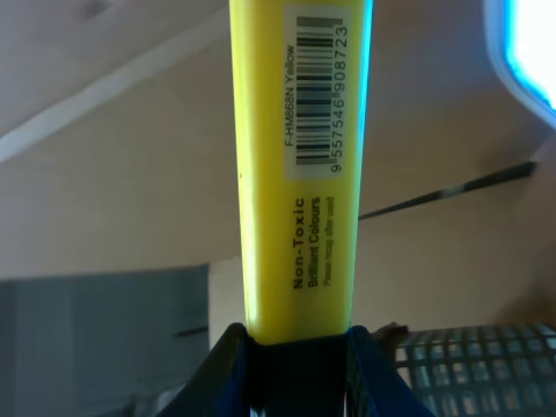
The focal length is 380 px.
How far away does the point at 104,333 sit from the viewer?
2.227 m

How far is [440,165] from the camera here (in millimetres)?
446

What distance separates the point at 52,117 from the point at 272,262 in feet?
0.717

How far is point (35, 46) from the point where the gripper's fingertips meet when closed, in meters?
0.188

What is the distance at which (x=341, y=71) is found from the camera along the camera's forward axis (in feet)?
0.229

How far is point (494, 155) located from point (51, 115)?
0.447 m

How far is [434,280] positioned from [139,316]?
207.7cm

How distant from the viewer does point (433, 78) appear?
0.260 m

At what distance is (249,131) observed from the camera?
7.2 centimetres

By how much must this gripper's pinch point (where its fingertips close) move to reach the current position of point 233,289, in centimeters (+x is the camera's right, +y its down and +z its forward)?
(-11.8, 17.1, 87.8)

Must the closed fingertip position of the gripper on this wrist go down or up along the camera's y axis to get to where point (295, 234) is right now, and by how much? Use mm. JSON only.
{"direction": "up", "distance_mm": 29}

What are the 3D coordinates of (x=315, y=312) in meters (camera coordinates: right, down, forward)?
(0.008, 0.023, 0.082)

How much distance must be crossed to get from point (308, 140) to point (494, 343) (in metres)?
0.528

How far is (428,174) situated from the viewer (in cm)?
47.1

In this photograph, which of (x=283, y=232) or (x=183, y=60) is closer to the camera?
(x=283, y=232)

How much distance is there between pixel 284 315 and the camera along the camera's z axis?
82 millimetres

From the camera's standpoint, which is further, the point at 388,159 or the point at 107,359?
the point at 107,359

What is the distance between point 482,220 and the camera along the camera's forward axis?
0.613 metres

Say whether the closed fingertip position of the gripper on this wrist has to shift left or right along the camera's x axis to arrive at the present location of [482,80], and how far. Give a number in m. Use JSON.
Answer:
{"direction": "right", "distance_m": 0.149}

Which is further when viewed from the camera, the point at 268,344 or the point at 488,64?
the point at 488,64

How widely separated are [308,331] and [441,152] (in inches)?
15.00

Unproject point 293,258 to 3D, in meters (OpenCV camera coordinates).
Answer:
(0.003, 0.011, 0.079)

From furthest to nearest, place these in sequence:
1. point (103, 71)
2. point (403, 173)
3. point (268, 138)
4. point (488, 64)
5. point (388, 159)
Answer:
point (403, 173) > point (388, 159) > point (488, 64) > point (103, 71) > point (268, 138)

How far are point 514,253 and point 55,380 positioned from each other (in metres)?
2.362

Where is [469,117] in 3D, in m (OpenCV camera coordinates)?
(0.176, -0.083, 0.331)

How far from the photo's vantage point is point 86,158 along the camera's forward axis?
287mm

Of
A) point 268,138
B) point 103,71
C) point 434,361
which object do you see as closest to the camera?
point 268,138
